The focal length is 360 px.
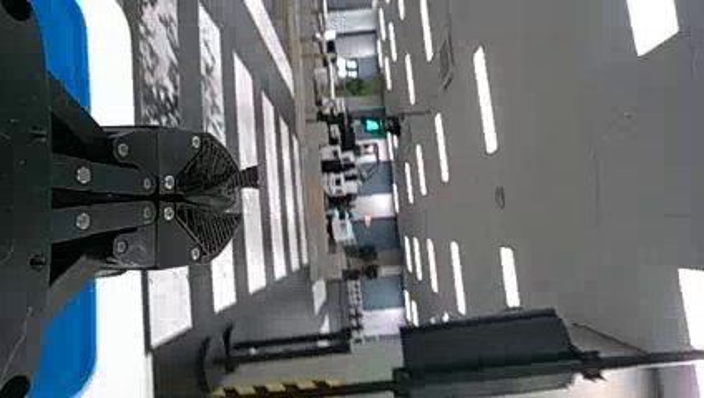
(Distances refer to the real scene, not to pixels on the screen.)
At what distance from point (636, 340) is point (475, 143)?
2989mm

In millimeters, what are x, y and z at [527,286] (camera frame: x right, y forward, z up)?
(1792, 3679, -918)

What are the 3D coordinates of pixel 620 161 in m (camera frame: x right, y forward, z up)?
(1.684, 2.245, 0.224)

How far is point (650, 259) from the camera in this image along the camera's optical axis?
2.081 meters

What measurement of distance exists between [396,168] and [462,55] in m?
5.940

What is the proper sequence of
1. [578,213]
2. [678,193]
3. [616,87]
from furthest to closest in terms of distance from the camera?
[578,213] → [616,87] → [678,193]

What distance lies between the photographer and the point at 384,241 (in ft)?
34.519

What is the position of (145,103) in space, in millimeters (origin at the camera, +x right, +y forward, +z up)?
(-1080, 1857, 487)

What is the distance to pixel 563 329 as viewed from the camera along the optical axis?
1512 mm

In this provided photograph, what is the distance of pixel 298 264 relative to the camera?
202.65 inches

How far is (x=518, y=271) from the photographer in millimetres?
3848

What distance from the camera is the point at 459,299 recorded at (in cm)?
622.7

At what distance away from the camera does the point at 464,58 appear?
4873 millimetres

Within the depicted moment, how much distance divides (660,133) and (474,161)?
298.5 centimetres

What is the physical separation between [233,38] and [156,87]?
1830mm

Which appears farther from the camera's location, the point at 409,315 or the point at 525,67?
the point at 409,315

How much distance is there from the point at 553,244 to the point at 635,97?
4.738ft

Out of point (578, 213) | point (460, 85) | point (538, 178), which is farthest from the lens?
point (460, 85)

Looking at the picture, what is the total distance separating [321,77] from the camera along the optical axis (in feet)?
27.189

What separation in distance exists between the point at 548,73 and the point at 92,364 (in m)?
3.415

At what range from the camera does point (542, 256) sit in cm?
332.1

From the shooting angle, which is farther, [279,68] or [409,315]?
[409,315]
